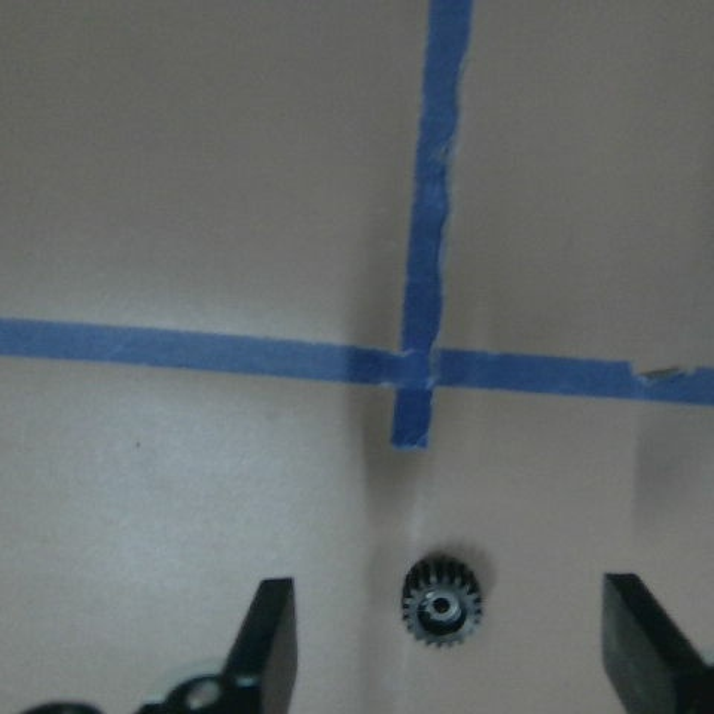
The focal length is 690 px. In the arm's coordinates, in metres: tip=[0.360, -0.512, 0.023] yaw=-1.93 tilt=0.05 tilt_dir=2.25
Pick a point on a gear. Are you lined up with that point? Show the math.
Gear: at (441, 588)
Where the gripper would land: (442, 553)
Error right in the image ~ 0.000 m
Error up in the image ~ -0.008 m
Image right, in the arm's axes = (cos(yaw), sin(yaw)) = (cos(-1.93), sin(-1.93)) = (-0.352, -0.936)
Image up, in the arm's axes = (-sin(yaw), cos(yaw)) = (0.936, -0.352)
Move = error right * image right + error up * image up = 0.000 * (-0.352, -0.936) + (-0.008) * (0.936, -0.352) = (-0.007, 0.003) m
New position = tip + move = (0.360, -0.512) + (-0.007, 0.003) = (0.353, -0.509) m
Distance to move = sqrt((-0.007)**2 + 0.003**2) = 0.008 m
Lined up (within 0.02 m)? 0.008 < 0.02, so yes
